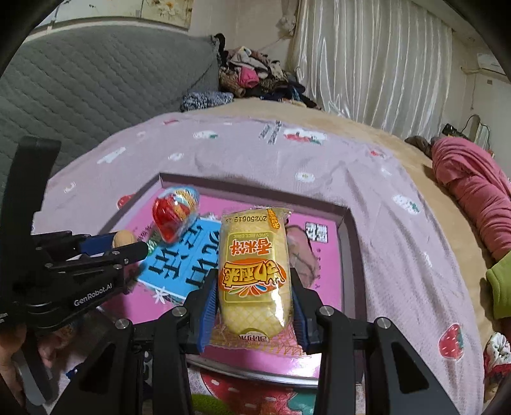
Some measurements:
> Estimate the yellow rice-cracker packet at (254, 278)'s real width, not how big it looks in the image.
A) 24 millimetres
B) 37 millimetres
B
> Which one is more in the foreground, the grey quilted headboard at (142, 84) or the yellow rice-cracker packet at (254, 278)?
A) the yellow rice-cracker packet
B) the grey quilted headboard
A
